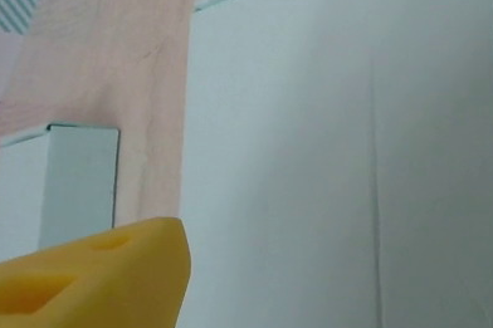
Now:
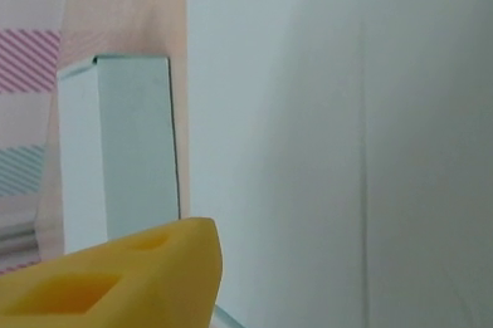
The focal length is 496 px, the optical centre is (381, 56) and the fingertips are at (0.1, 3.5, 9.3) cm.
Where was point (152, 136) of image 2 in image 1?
[93, 203]
